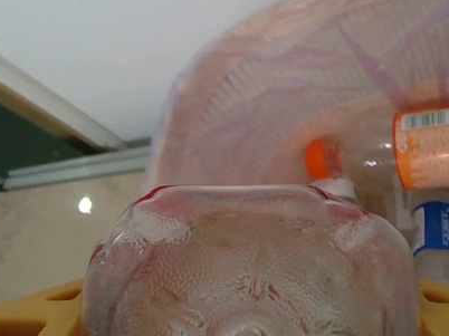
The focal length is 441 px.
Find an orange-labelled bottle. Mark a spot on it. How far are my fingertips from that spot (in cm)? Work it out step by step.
Where the fingertips would meet: at (253, 295), depth ≈ 9.4 cm
Orange-labelled bottle: at (429, 147), depth ≈ 29.2 cm
Forward = object depth − fingertip depth = 29.2 − 9.4 = 19.8 cm
Right of the fingertips ≈ 11.9 cm
Down from the fingertips ≈ -2.7 cm
Total distance = √(forward² + right² + down²) = √(19.8² + 11.9² + (-2.7)²) = 23.3 cm
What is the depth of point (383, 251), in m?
0.071
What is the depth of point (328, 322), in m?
0.067
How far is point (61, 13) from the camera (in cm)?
55.9
